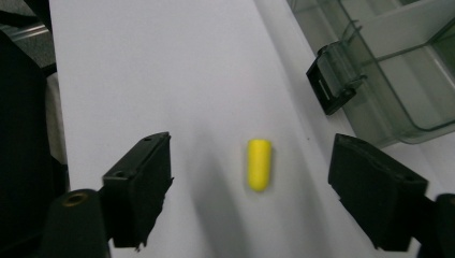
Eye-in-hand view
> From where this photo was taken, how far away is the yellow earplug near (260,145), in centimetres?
11.4 centimetres
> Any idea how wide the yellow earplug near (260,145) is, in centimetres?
1.0 centimetres
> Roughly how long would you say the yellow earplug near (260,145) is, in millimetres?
25 millimetres
